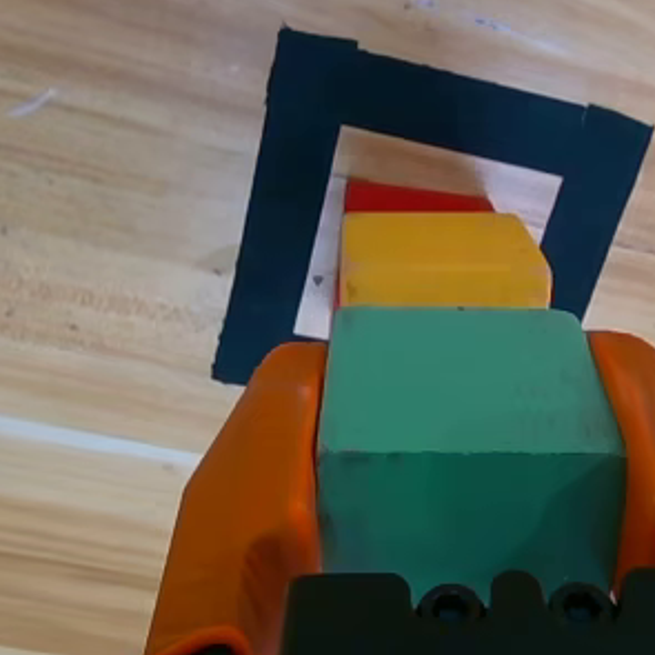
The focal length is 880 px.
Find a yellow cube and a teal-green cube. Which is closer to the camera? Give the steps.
Yellow cube: at (400, 258), depth ≈ 16.0 cm
Teal-green cube: at (471, 454), depth ≈ 11.2 cm
Comparison: 11.2 < 16.0
Closer to the camera: teal-green cube
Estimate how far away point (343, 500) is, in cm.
11.7
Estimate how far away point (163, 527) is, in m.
0.28
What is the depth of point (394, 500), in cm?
11.6
